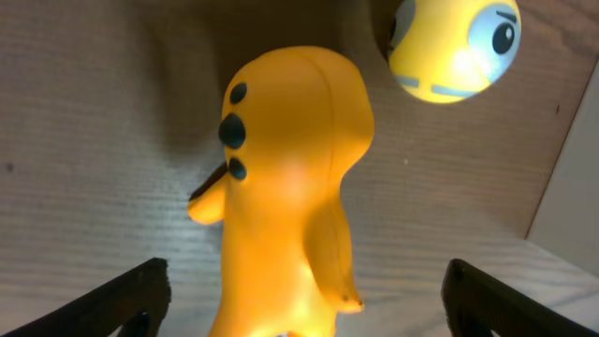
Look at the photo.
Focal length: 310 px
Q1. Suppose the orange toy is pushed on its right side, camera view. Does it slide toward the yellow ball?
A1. no

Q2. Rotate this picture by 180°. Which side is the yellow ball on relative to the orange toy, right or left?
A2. left

